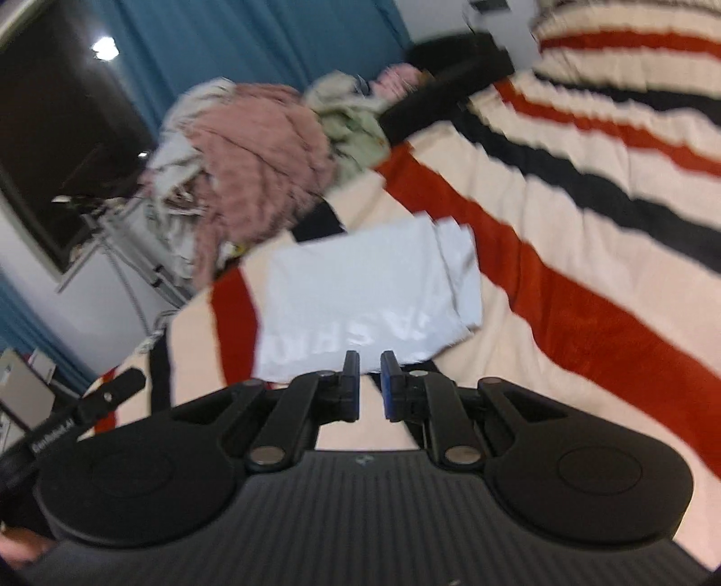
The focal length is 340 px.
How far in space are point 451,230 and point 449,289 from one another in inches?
3.69

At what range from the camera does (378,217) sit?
53.6 centimetres

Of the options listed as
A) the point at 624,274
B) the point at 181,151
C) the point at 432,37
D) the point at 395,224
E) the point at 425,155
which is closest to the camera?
the point at 624,274

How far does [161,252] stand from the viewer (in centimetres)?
136.8

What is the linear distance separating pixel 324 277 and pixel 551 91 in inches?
27.10

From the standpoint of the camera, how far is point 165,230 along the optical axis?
111.2 cm

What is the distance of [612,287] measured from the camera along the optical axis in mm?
280

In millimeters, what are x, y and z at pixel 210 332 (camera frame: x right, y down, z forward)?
(-267, 91, 524)

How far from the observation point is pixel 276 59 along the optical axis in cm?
130.2

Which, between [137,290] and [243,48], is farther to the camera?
[137,290]

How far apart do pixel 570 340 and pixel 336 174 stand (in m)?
1.003

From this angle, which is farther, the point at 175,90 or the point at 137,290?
the point at 137,290

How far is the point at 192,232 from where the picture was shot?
43.87 inches

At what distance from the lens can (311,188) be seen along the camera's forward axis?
1097 mm

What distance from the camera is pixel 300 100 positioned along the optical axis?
4.115 feet

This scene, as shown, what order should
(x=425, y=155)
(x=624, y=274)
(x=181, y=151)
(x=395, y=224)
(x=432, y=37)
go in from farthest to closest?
(x=432, y=37) > (x=181, y=151) > (x=425, y=155) > (x=395, y=224) > (x=624, y=274)

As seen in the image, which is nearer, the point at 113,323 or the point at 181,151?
the point at 181,151

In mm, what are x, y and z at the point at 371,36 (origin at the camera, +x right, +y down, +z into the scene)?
(26, -1261, 1397)

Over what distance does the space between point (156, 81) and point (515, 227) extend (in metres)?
1.571

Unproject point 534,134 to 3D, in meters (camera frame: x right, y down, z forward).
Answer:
(0.311, -0.269, 0.517)

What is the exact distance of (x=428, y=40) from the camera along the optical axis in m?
1.308

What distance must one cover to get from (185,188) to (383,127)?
2.333 feet

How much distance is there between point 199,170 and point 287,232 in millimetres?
663
